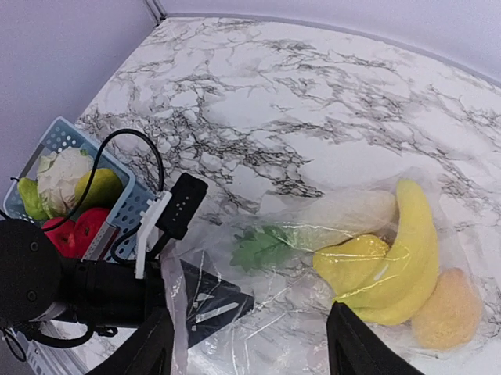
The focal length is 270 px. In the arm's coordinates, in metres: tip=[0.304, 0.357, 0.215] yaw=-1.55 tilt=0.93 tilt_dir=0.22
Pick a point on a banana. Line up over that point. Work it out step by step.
Banana: pixel (399, 271)
Where the gripper would land: (293, 309)
Offset right in the image ≈ 0.094 m
Offset up in the image ≈ 0.023 m
Image right, in the arm's axes = (cos(yaw), sin(yaw)) = (cos(-1.55), sin(-1.55)) = (0.021, -1.000)
Image up, in the arm's axes = (-sin(yaw), cos(yaw)) = (1.000, 0.021)
Move = offset right × image right + offset up × image up = 0.094 × (0.021, -1.000) + 0.023 × (1.000, 0.021) = (0.025, -0.094) m
Target = tip + move = (0.304, 0.357) + (0.025, -0.094) = (0.329, 0.263) m
Length of the move = √(0.025² + (-0.094)²) = 0.097 m
Lined up before the move (within 0.02 m)? 0.097 ≥ 0.02, so no
